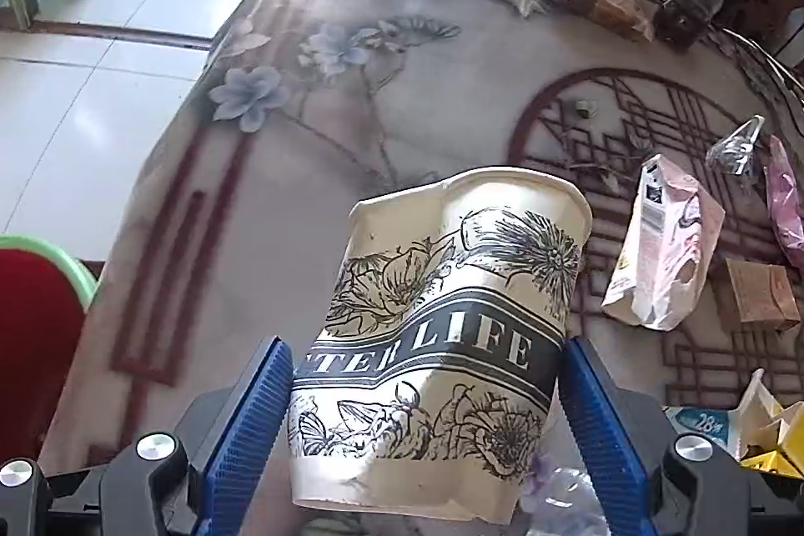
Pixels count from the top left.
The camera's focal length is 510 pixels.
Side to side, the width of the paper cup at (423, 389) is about 5.5 cm.
